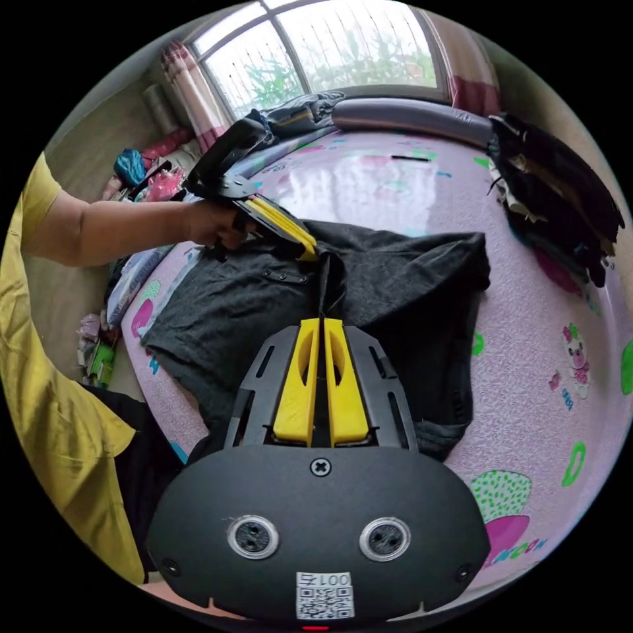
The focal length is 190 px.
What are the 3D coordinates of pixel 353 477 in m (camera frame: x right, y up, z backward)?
(0.009, -0.043, -0.041)

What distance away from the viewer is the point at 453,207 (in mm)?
297

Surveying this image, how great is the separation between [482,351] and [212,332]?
0.404 metres

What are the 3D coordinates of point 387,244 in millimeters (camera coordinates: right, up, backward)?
(108, 125, -273)

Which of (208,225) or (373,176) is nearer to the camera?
(208,225)

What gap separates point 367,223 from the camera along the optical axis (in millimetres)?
322

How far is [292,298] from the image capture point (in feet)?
0.908

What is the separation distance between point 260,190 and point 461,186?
0.630 m

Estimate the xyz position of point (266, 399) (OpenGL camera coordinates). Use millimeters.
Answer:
(-21, -30, -69)

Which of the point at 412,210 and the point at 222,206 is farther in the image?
the point at 412,210

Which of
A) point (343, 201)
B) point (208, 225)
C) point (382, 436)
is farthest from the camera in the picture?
point (343, 201)

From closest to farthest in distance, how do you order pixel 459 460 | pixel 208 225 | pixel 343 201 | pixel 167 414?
pixel 459 460 < pixel 208 225 < pixel 167 414 < pixel 343 201

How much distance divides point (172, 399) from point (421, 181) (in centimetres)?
74.3

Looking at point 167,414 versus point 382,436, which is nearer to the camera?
point 382,436

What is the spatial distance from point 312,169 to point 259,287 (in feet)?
1.722

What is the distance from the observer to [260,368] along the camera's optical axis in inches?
3.26

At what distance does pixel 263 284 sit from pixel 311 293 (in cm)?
8.9

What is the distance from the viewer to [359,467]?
4.3 cm

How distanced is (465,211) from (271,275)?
1.398 ft

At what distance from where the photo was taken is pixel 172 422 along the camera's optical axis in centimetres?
24.1

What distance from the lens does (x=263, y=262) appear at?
0.325 meters

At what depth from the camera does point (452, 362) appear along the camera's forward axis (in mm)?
181

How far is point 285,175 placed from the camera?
553mm
